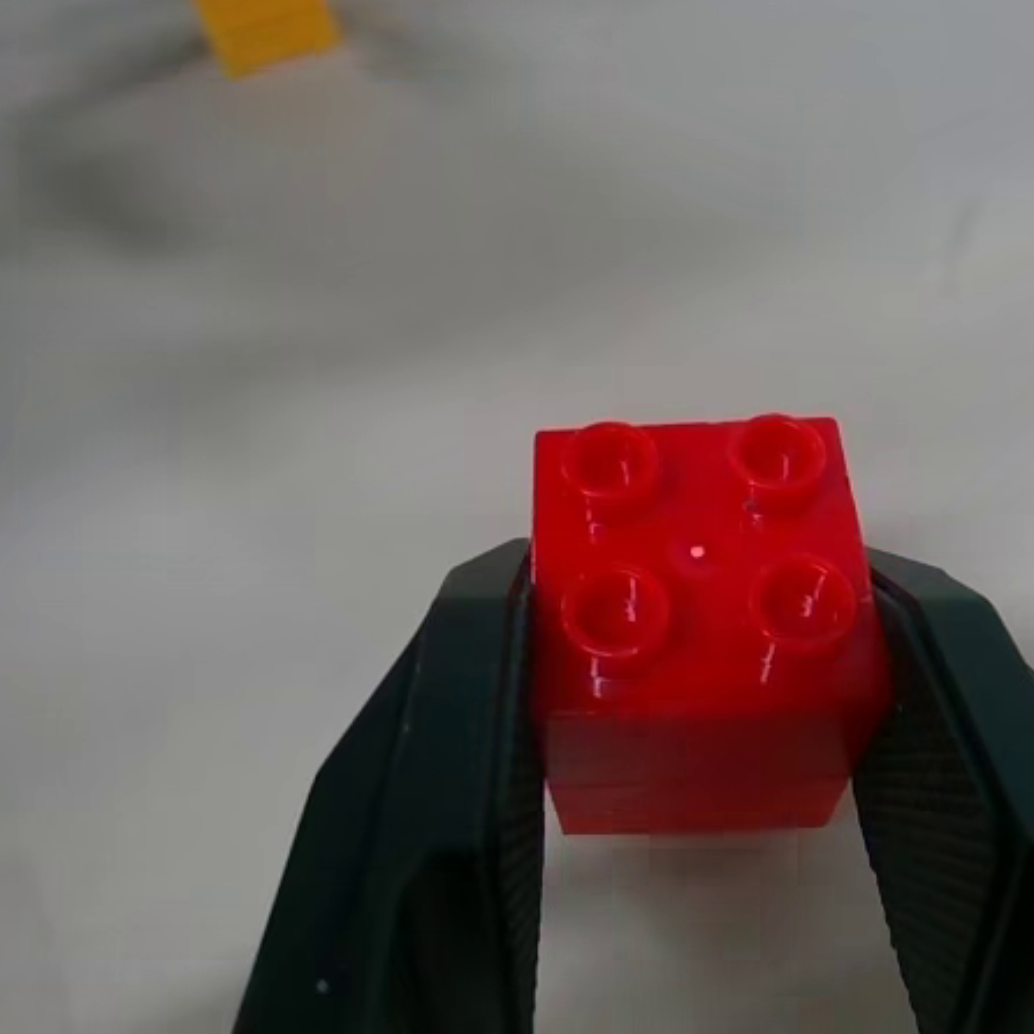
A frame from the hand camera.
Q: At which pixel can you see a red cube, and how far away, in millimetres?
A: (696, 617), 77 mm
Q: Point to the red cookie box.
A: can't see any red cookie box
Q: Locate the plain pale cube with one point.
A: no plain pale cube visible
